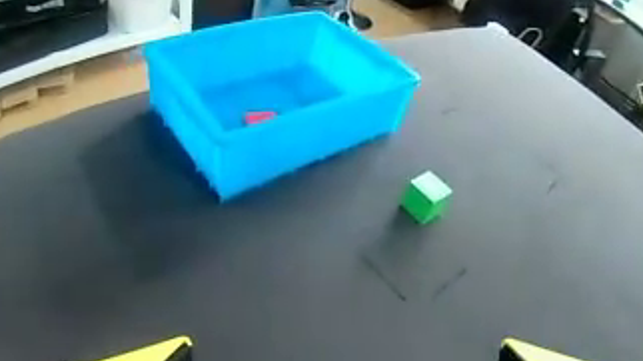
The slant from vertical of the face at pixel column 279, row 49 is 4°.
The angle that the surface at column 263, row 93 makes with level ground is 3°.
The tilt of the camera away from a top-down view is 47°.
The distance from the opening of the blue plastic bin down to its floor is 66 mm.
